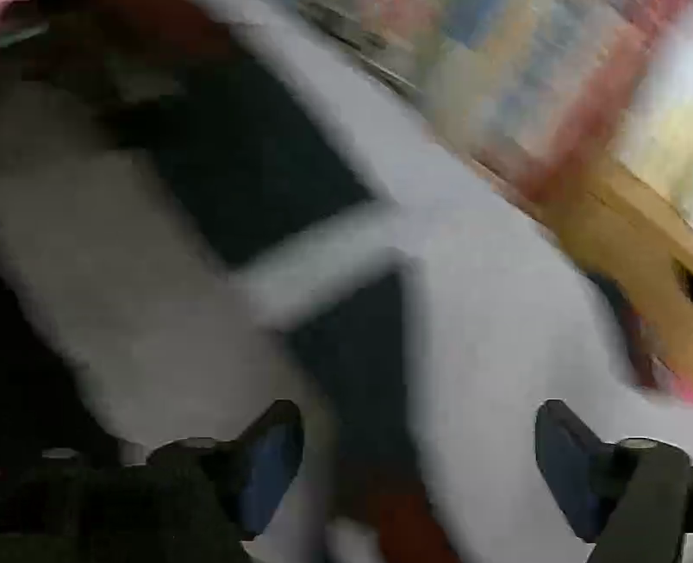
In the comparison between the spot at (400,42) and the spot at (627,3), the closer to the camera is the spot at (627,3).
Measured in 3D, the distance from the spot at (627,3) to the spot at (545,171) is five inches.
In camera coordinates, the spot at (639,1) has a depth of fifteen inches.
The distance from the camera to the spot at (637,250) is sixteen inches.
